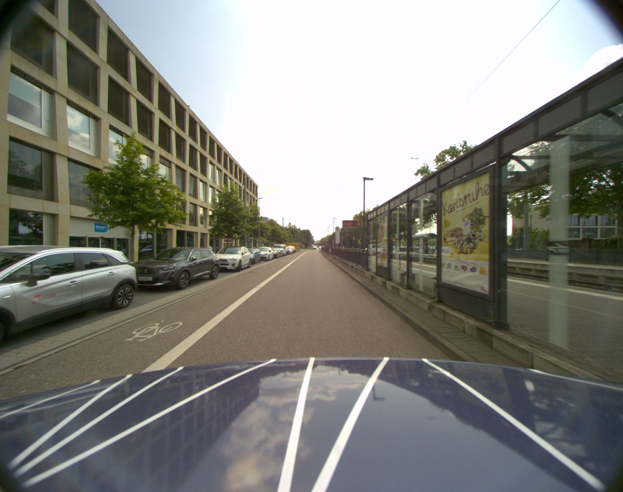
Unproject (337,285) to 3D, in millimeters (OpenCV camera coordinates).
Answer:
(1036, 1550, 9284)

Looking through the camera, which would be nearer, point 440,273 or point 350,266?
point 440,273

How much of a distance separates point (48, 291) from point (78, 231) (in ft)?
50.6

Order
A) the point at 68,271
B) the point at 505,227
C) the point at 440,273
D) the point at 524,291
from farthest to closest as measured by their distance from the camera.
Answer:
the point at 524,291
the point at 68,271
the point at 440,273
the point at 505,227

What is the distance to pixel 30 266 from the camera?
3.88 metres

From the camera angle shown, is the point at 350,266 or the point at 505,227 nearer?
the point at 505,227

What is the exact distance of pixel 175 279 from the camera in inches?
306

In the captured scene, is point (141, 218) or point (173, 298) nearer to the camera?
point (173, 298)

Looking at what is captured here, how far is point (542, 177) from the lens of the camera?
3.99 metres

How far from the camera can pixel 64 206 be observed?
44.5ft

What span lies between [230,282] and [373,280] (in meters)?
7.03

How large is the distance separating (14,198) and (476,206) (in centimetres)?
1969

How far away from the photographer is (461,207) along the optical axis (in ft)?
11.7

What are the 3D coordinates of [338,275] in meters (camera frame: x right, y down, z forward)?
(1.44, 1.50, 12.26)

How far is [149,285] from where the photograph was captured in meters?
7.39

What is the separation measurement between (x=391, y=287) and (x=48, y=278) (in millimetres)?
8903

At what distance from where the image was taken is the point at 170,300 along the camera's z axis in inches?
281

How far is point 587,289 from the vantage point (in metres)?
9.48

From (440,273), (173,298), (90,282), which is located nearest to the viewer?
(440,273)

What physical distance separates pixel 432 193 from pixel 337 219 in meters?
22.8

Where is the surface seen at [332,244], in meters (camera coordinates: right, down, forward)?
(2.61, -0.58, 29.19)

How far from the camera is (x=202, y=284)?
10120 millimetres

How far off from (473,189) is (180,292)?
905 cm
